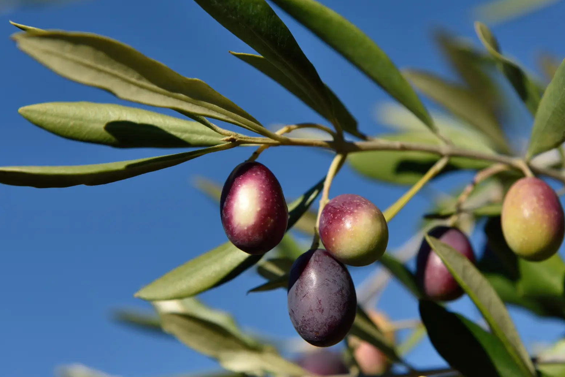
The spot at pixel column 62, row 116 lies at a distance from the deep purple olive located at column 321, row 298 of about 7.6cm.
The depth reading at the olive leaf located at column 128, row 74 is 21.3cm.
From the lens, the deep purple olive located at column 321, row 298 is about 23.2cm away.
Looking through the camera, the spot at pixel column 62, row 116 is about 23.7cm away.
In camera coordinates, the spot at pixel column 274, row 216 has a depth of 22.9cm.
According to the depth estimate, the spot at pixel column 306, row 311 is 23.5cm from the camera.
